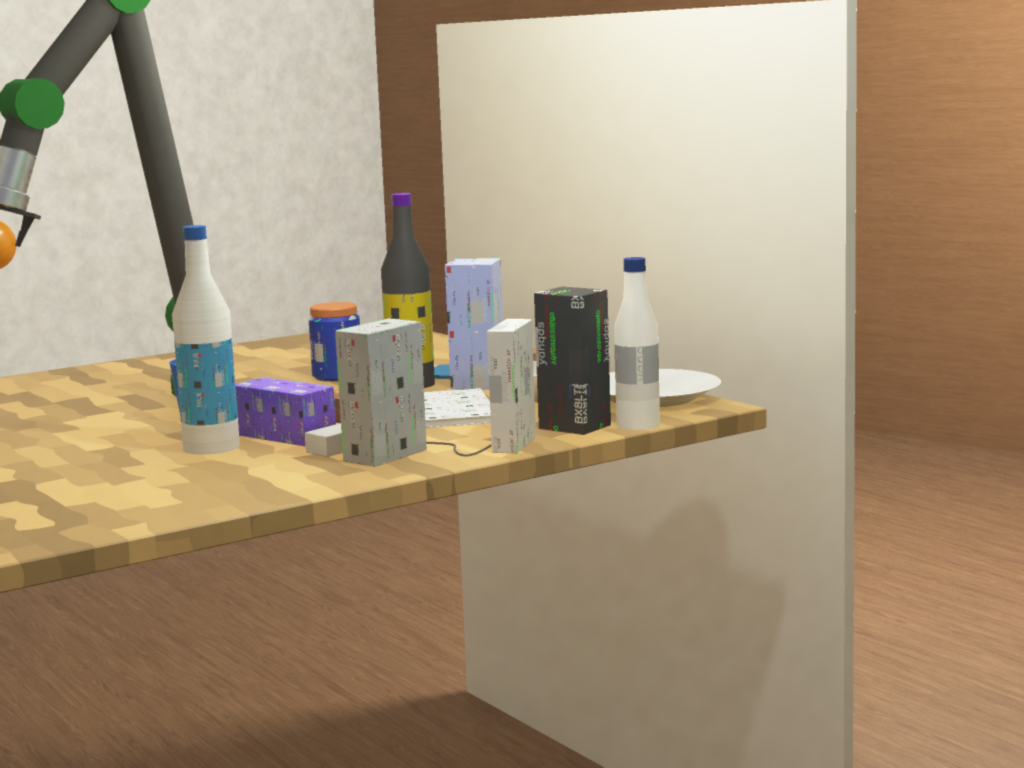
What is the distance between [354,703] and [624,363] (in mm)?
1465

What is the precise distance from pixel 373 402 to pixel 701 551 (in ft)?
2.84

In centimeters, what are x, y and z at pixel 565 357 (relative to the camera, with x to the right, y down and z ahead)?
(7.2, -3.6, 220.2)

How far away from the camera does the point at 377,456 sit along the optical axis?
6.836 feet

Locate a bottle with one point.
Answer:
(636, 353)

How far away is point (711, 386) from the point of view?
7.870 feet

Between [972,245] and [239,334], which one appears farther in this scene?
[239,334]

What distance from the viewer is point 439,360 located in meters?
2.78

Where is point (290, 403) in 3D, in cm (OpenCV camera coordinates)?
(-29.9, 2.6, 220.5)

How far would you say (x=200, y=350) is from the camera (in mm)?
2153

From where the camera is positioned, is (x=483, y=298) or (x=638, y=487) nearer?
(x=483, y=298)

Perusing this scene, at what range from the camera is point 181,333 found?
2156 millimetres

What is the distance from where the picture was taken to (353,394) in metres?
2.08

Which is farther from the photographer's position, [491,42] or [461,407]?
[491,42]

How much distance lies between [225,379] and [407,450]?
0.27 metres

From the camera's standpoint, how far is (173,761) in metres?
3.16

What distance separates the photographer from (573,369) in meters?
2.20

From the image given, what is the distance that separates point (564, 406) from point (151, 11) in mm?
4299
